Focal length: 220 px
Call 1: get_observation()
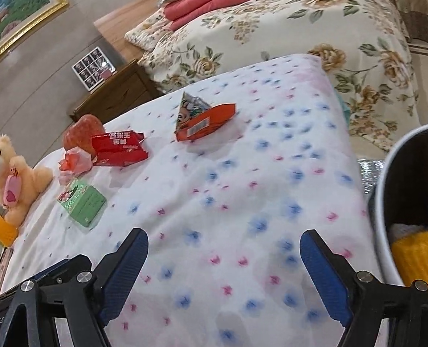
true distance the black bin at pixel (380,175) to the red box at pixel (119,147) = 29.4 centimeters
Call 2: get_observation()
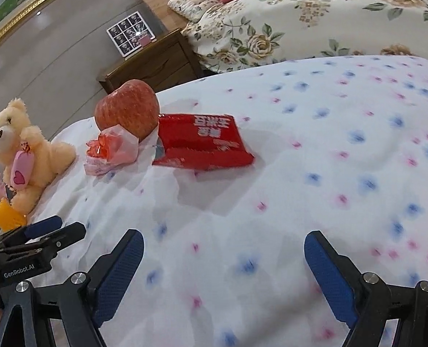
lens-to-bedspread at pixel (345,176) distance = 13.4 centimeters
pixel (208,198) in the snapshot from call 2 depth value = 17.6 centimeters
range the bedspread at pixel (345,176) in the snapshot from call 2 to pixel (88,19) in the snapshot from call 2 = 166.0 centimeters
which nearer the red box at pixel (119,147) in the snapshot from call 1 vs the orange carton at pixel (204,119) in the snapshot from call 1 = the orange carton
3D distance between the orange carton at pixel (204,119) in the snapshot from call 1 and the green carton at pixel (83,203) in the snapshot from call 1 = 18.0 centimeters
